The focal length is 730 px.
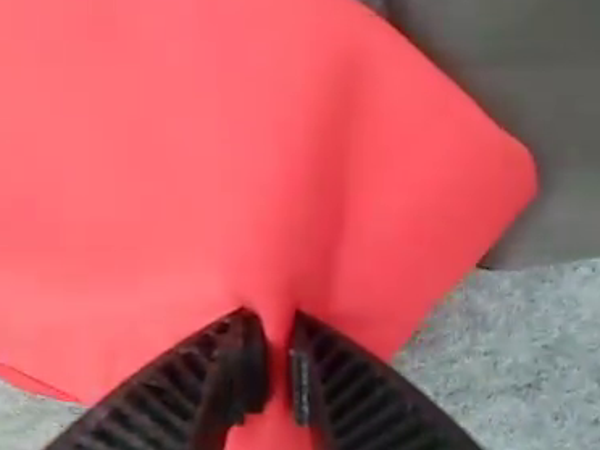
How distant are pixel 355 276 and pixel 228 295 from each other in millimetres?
30

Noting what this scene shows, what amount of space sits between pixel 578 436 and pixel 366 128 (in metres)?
0.129

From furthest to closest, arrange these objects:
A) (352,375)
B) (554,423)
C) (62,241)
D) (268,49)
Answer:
(554,423) > (62,241) > (268,49) > (352,375)

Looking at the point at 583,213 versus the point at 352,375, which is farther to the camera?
the point at 583,213

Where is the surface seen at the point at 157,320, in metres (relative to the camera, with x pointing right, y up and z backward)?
(-0.034, -0.023, -0.175)

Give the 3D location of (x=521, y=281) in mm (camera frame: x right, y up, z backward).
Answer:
(60, -15, -199)

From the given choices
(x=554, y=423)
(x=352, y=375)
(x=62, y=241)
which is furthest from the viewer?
(x=554, y=423)

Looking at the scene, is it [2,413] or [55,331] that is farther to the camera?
[2,413]

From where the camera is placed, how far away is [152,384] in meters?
0.110

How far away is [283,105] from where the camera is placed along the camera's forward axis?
0.505ft

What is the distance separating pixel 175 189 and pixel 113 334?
4.2cm

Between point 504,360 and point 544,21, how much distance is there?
0.097 metres

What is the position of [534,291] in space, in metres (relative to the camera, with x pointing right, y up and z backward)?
(0.064, -0.018, -0.200)

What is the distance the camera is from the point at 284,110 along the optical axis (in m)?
0.154

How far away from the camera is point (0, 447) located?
24.2 cm

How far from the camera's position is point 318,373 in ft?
0.387

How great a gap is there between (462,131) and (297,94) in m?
0.038

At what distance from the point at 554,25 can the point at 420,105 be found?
3.9 centimetres

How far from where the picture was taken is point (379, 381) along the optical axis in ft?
0.371

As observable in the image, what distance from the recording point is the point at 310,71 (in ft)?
0.498

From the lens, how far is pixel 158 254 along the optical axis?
17.1 centimetres

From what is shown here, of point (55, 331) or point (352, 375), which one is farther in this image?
point (55, 331)

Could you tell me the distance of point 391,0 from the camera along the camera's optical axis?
16.7 cm
